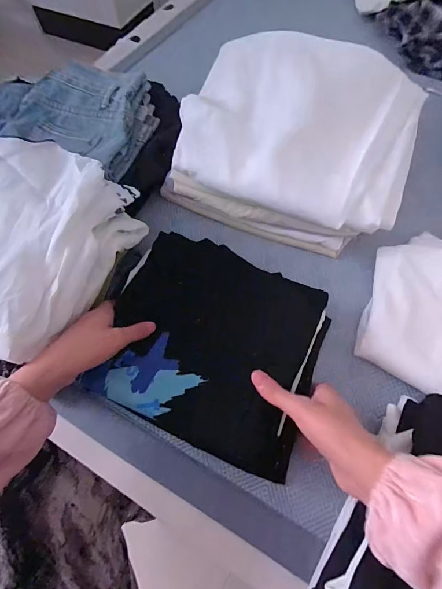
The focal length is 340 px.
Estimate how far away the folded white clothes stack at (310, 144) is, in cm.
50.4
